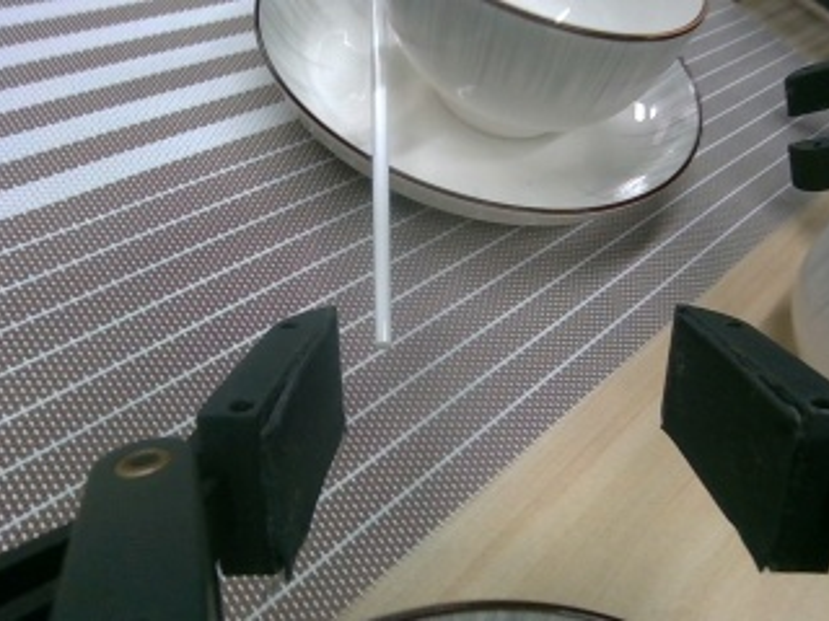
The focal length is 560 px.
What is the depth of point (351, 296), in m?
0.184
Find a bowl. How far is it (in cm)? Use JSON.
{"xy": [537, 65], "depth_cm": 17.0}
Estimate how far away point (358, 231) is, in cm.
19.9
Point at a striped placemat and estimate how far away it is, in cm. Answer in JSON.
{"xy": [136, 216], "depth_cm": 18.1}
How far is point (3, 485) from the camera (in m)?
0.134
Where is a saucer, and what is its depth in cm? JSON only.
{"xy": [566, 177], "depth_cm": 22.6}
